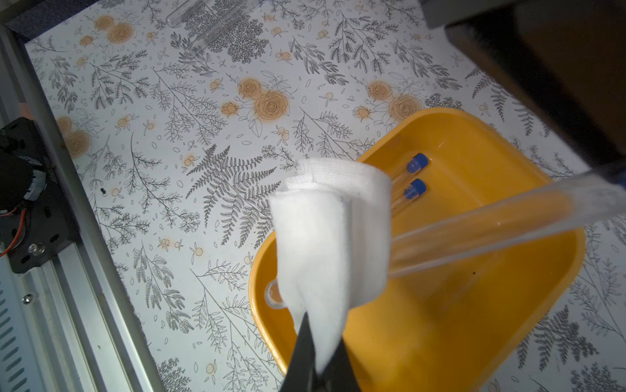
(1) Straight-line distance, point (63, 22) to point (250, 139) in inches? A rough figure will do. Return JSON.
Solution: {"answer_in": 15}
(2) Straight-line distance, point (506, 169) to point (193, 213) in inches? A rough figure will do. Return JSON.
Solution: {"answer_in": 13}
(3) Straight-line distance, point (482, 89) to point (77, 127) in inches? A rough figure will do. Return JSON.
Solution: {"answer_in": 21}
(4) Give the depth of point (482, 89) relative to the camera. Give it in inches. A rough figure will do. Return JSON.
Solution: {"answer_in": 11}
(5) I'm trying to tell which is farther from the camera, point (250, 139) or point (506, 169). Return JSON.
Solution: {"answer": "point (250, 139)"}
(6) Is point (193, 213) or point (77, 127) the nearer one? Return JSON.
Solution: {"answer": "point (193, 213)"}
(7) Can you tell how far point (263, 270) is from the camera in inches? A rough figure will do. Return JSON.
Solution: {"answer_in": 7}
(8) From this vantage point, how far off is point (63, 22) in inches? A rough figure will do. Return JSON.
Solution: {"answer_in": 14}
